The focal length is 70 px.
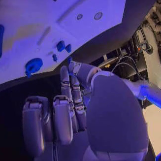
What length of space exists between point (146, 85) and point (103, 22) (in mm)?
468

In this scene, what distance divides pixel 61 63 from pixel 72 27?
0.21 meters

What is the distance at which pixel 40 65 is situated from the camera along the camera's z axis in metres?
0.21

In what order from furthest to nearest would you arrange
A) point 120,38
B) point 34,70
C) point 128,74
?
point 128,74 > point 120,38 > point 34,70

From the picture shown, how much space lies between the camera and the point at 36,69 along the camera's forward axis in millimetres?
212

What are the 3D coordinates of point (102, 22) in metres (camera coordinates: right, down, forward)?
(0.062, -0.146, 0.171)

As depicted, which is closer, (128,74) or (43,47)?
(43,47)

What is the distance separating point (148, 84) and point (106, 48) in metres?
0.39

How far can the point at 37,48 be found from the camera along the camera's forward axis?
0.16 meters

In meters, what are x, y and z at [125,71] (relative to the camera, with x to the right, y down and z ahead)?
(1.033, -0.205, 1.324)

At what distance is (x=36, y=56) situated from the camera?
0.18 meters

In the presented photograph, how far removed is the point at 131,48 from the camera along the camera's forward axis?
0.46m

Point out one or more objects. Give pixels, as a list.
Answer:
- board (47, 18)

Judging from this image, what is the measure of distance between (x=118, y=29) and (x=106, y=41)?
8.9cm

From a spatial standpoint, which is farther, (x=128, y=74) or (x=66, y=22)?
(x=128, y=74)

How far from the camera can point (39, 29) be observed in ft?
0.37

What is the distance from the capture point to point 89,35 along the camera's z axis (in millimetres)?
218

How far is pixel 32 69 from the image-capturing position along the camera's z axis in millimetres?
197
